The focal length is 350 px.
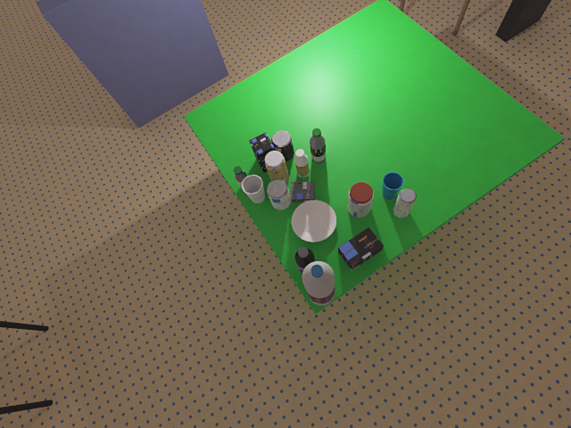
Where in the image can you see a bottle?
[319, 283]

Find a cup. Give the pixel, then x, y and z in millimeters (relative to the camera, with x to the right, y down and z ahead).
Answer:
[392,183], at (376, -109, 1219)

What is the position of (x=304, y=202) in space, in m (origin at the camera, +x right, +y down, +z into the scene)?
(0.069, -0.040, 1.252)

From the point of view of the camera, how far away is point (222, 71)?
7.803 ft

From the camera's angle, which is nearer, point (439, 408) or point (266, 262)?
point (439, 408)

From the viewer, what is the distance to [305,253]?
1.01 meters

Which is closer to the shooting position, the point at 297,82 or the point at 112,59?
the point at 297,82

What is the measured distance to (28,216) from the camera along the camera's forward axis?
7.219 feet

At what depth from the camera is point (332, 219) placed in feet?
4.00

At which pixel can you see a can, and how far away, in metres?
[283,144], 1.254 metres

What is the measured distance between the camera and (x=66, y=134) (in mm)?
2425

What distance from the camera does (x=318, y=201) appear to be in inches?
49.13

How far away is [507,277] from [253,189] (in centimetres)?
132.6

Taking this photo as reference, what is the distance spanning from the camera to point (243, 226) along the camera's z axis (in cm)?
197.6

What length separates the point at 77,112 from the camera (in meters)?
2.49

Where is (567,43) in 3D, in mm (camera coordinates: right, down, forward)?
(1766, -1069, 2162)

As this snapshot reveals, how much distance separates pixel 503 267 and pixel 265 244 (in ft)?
3.97

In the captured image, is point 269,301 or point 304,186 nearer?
point 304,186

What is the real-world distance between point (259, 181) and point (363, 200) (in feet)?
1.25

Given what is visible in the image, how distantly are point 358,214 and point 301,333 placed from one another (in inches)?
31.78
